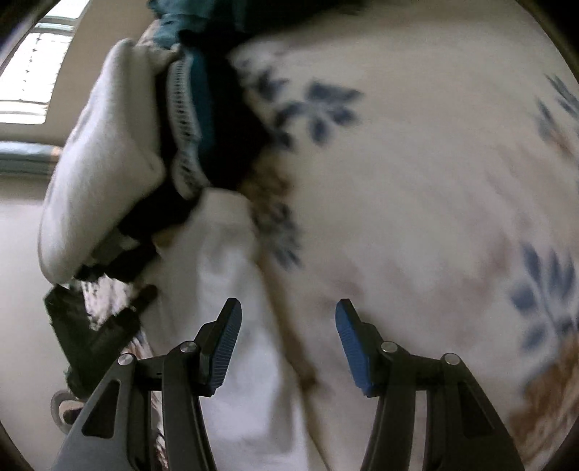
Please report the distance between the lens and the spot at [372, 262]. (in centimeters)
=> 12.6
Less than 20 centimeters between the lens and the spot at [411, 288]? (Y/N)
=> Y
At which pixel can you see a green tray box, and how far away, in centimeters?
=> not in view
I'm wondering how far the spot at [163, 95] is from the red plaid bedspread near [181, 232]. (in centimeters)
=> not in the image
